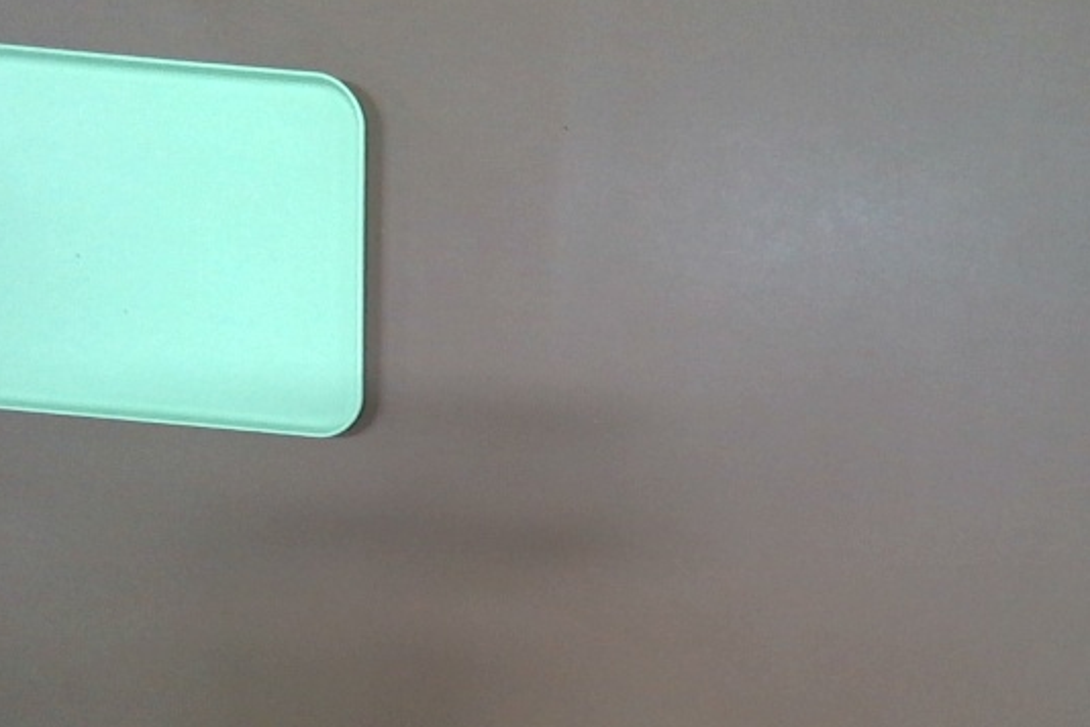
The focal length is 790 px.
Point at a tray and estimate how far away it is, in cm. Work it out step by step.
Location: (178, 203)
Edges: (158, 422), (190, 64)
Size in the image = sqrt((190 - 158)^2 + (422 - 64)^2) = 359 px
Actual size ≈ 26.9 cm
Depth = focal length * actual size / size in the image = 790 * 26.9 / 359 = 59.2 cm
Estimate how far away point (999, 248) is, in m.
0.57
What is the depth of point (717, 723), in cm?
66.7
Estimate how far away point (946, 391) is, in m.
0.60
